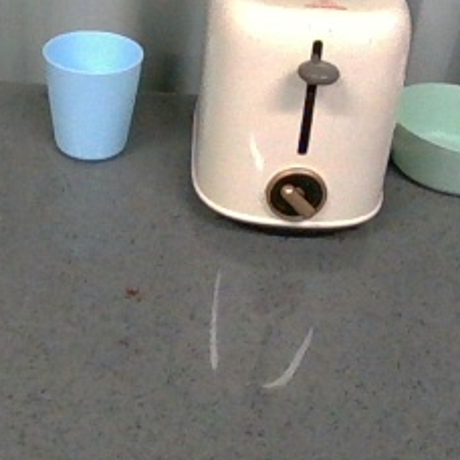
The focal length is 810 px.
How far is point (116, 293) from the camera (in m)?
0.51
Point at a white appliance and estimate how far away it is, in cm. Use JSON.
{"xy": [303, 63], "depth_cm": 47.8}
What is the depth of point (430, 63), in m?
0.73
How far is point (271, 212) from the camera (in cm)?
54.5
